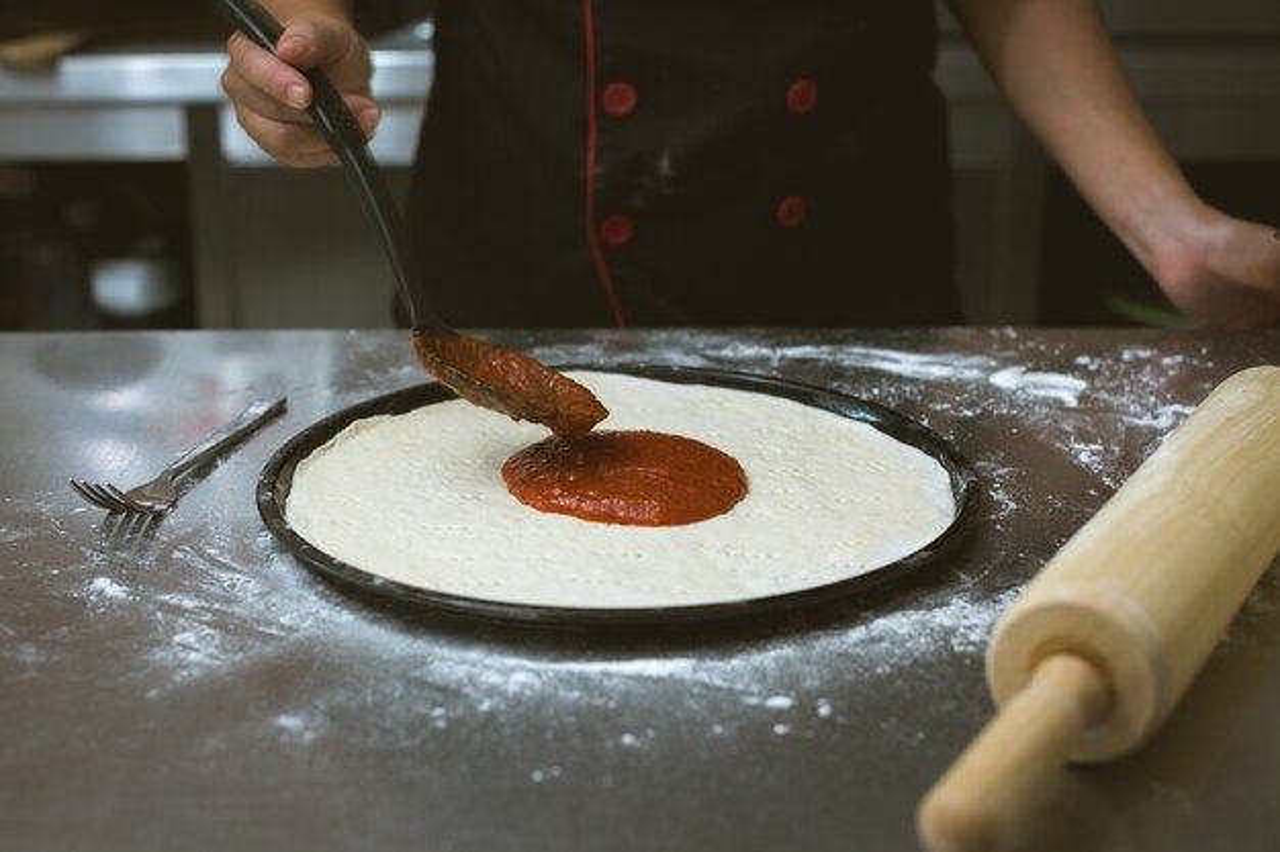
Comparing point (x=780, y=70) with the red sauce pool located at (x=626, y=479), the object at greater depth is point (x=780, y=70).
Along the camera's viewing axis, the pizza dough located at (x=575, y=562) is 106 cm out.
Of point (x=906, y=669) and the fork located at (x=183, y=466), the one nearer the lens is point (x=906, y=669).
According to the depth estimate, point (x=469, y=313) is 172 cm from the camera.
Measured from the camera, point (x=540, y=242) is 164 cm away.
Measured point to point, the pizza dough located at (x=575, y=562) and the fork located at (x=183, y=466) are 25 cm apart.
